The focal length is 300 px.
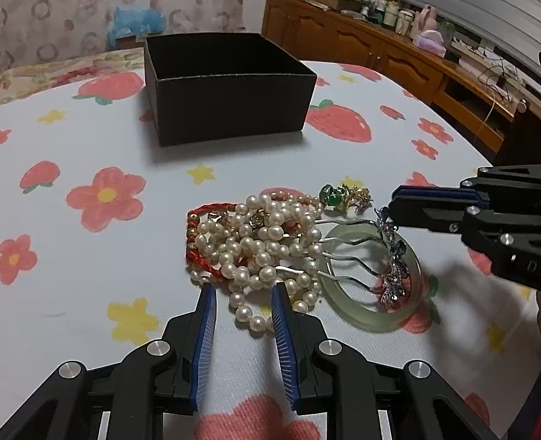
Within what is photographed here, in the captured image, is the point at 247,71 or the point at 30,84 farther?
the point at 30,84

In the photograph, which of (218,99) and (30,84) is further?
(30,84)

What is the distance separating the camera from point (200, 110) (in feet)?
0.656

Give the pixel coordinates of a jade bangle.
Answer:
[370,276]

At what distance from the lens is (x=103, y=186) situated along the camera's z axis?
175 mm

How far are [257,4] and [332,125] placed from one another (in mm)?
2199

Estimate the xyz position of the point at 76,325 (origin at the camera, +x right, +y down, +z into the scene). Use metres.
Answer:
(-0.094, 0.052, 0.115)

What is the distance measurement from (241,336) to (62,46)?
2145 millimetres

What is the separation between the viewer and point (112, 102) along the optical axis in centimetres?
24.7

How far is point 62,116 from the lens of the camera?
0.729ft

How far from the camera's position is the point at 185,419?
0.101m

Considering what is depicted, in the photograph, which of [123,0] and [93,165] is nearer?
[93,165]

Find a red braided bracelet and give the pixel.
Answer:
(192, 232)

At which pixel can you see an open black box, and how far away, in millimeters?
[226,86], 193 millimeters

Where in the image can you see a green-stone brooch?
[334, 195]

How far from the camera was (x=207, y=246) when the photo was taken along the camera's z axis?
0.484ft

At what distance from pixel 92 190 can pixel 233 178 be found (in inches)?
3.89

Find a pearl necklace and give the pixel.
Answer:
(260, 250)

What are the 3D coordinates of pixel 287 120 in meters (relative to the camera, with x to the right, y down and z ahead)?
(0.015, -0.084, 0.242)

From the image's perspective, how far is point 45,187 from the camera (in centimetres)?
16.4

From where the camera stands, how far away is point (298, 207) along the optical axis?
0.151 m

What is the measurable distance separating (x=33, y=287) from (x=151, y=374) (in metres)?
0.111

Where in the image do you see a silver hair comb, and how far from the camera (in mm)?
[395, 256], 165 mm
